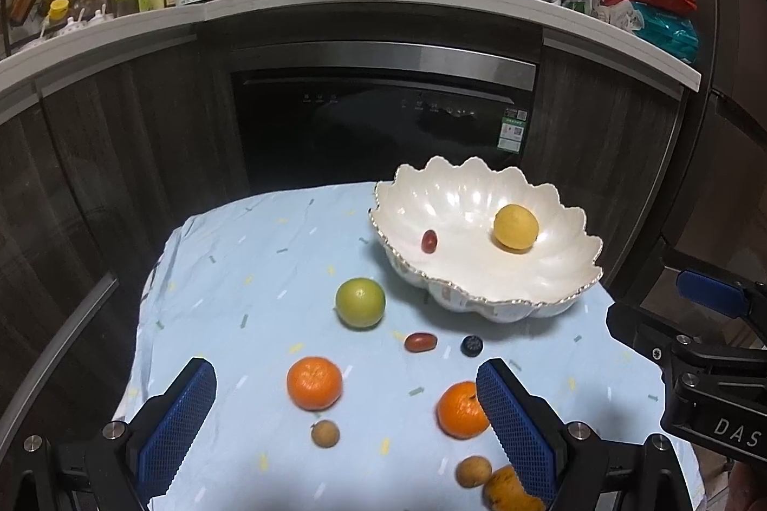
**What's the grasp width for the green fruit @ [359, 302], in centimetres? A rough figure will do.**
~5 centimetres

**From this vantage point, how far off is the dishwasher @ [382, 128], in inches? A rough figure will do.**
~23 inches

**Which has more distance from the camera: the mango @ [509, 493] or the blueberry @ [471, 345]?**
the blueberry

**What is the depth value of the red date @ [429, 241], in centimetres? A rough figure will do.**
~39 centimetres

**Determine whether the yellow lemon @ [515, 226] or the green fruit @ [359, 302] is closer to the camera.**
the green fruit

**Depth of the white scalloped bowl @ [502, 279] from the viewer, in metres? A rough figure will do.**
~0.36 metres

